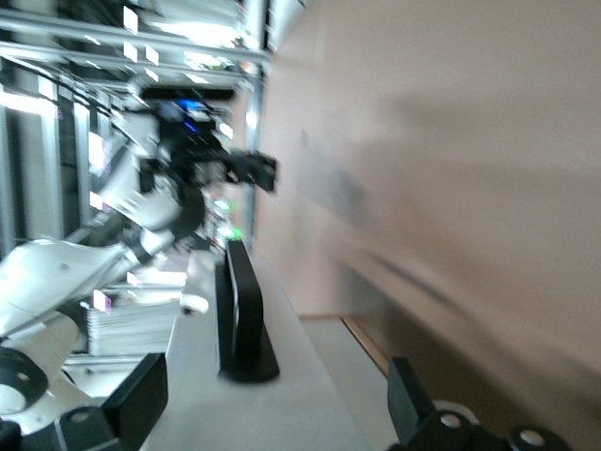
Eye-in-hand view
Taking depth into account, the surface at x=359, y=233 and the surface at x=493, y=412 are 9.9 inches apart.
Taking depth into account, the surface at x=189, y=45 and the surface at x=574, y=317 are 54.4 inches apart.
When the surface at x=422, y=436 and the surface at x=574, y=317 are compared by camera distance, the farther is the surface at x=574, y=317.
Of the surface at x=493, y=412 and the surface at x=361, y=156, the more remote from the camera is the surface at x=361, y=156.
